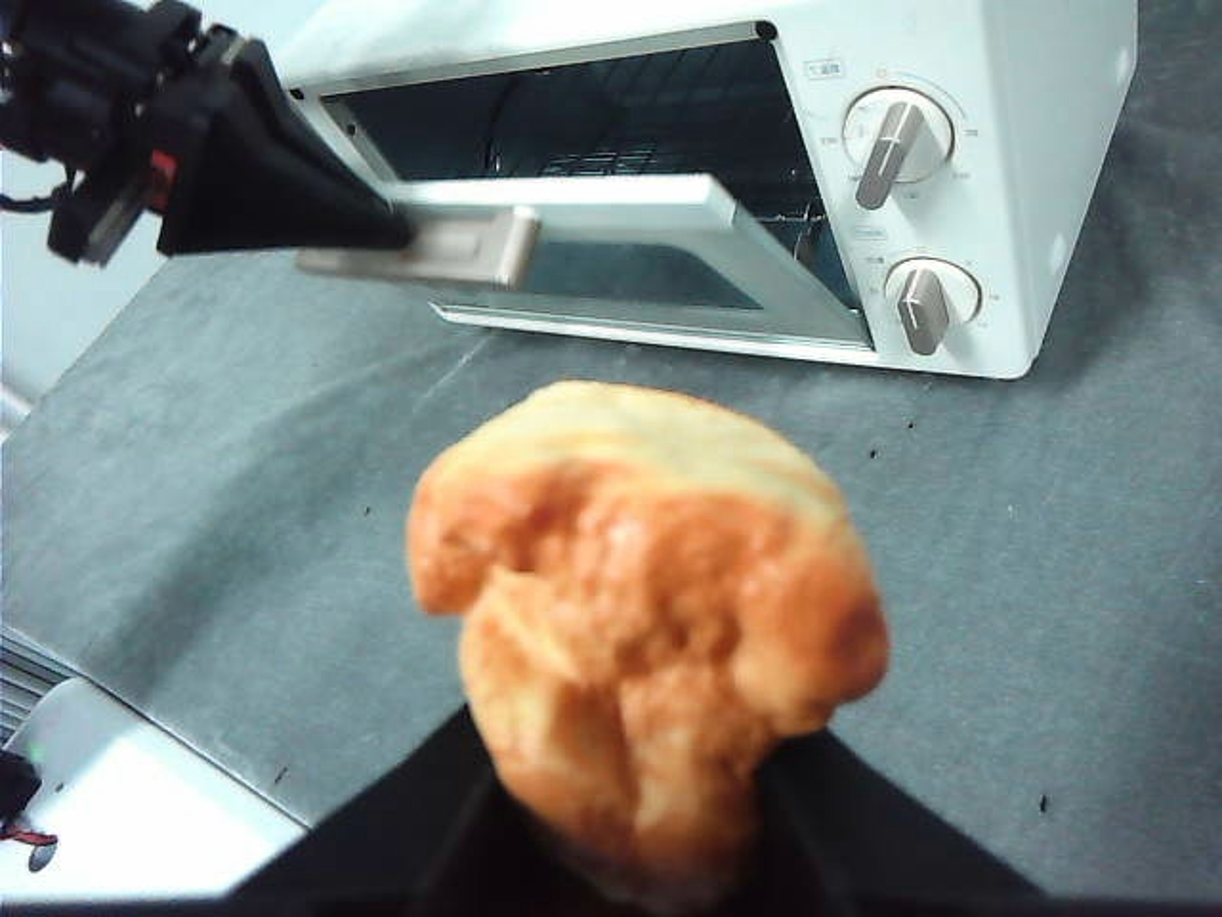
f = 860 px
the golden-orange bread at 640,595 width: 4 centimeters
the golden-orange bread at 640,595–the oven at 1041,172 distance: 30 centimeters
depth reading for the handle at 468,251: 37 centimeters
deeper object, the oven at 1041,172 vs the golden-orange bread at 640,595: the oven
